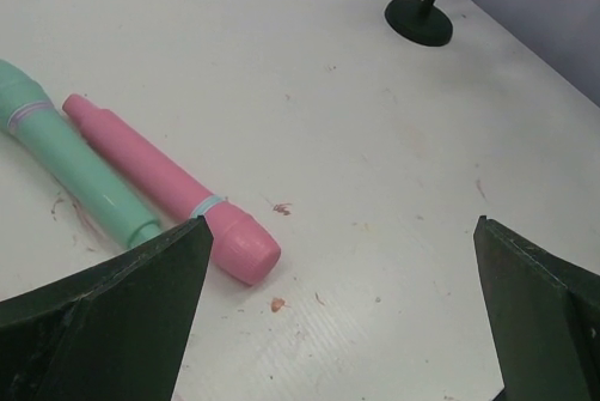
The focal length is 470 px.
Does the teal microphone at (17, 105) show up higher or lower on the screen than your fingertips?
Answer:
higher
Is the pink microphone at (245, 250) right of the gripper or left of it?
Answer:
left
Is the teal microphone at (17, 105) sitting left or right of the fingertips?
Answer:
left
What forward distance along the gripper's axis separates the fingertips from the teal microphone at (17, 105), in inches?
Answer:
7.6 in
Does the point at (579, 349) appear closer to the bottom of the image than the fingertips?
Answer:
yes
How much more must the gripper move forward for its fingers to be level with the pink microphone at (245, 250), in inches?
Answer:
3.8 in
